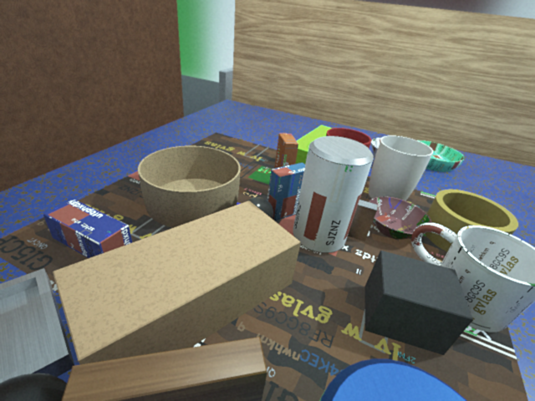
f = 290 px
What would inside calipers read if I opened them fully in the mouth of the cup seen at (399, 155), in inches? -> Approximately 2.7 inches
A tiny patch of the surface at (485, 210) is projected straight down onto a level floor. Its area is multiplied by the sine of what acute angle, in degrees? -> Approximately 0°
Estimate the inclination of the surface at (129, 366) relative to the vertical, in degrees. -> Approximately 90°
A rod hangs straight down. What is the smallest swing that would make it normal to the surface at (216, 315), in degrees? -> Approximately 90°
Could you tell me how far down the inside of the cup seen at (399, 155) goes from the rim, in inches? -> Approximately 3.3 inches
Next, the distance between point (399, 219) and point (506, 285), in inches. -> Approximately 6.8 inches
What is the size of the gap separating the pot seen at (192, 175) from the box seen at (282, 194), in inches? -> Approximately 1.6 inches
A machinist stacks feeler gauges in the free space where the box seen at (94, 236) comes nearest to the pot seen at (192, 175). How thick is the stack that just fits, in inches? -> Approximately 1.8 inches
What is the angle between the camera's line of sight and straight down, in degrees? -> Approximately 57°
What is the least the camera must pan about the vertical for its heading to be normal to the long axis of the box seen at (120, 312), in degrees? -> Approximately 40°
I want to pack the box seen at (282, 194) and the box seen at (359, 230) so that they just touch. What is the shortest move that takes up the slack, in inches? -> Approximately 2.6 inches
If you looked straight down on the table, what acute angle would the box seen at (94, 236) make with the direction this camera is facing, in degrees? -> Approximately 67°
